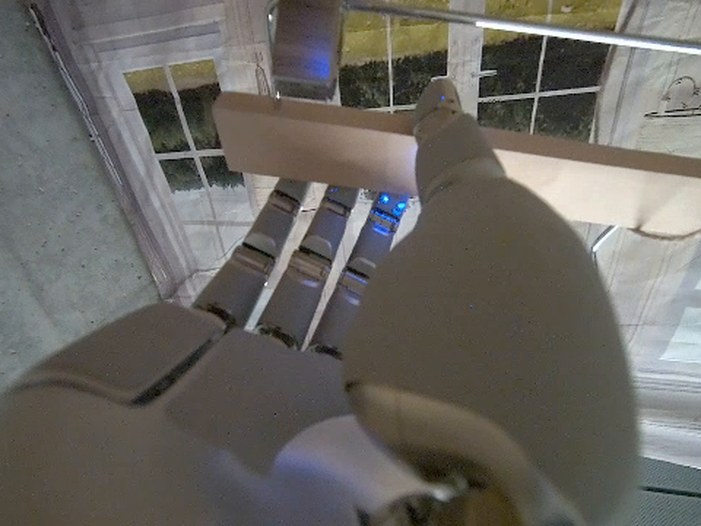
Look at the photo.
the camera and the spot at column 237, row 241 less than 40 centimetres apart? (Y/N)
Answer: N
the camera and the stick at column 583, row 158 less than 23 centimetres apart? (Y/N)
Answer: Y
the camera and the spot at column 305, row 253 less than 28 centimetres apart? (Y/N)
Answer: Y
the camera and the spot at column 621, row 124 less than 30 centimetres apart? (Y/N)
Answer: N
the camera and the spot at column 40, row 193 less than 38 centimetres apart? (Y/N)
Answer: N
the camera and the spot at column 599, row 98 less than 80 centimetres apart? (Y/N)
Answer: Y
